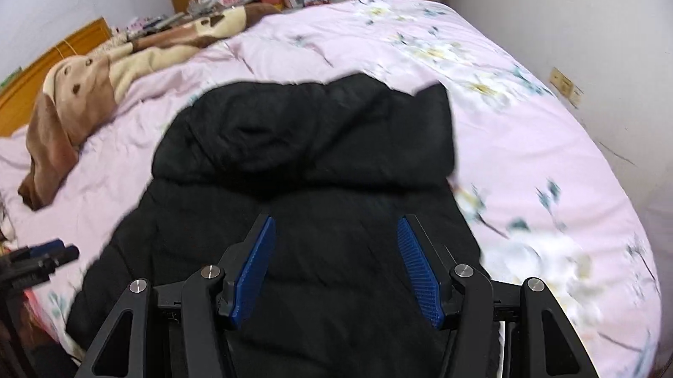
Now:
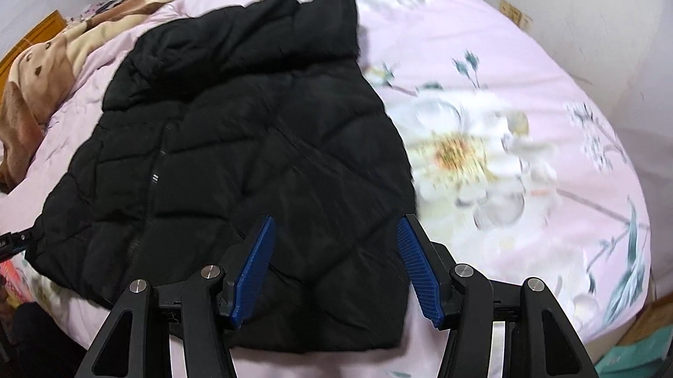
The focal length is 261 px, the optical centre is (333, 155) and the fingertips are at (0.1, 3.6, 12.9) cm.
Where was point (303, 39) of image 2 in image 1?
[403, 159]
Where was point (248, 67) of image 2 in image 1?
[338, 182]
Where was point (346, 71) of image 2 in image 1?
[443, 204]
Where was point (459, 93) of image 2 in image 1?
[543, 237]
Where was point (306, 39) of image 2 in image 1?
[405, 158]
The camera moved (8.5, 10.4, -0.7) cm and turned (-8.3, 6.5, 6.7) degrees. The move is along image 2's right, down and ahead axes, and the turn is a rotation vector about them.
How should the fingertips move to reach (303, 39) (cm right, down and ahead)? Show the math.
Match in image 1: (403, 159)
Lens distortion: too large to triangulate
Depth: about 31.4 cm
Right of the camera: about -3.8 cm
Down from the camera: about -15.0 cm
From the fingertips = (right, down, depth) - fingertips = (-3.8, -15.0, 31.4) - (0.1, 3.6, 12.9) = (-3.9, -18.6, 18.5) cm
Between the fingers? no
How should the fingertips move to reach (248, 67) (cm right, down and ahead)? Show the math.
Match in image 1: (338, 182)
Lens distortion: too large to triangulate
Depth: about 31.8 cm
Right of the camera: about -11.3 cm
Down from the camera: about -11.6 cm
From the fingertips = (right, down, depth) - fingertips = (-11.3, -11.6, 31.8) - (0.1, 3.6, 12.9) = (-11.4, -15.2, 18.9) cm
Between the fingers? no
